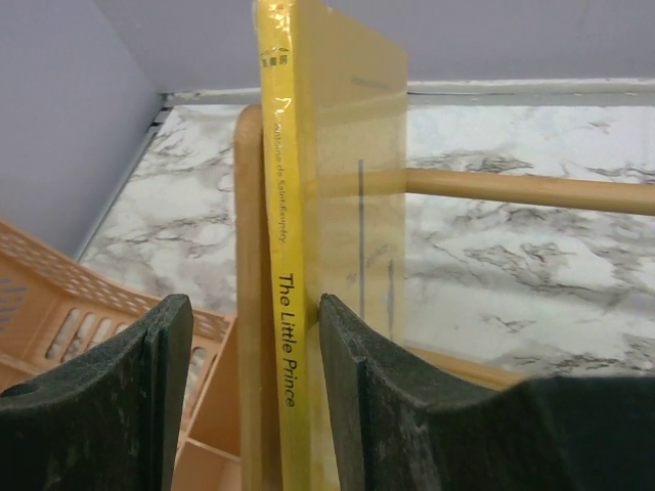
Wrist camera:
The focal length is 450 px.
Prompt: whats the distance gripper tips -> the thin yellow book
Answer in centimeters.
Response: About 8.7 cm.

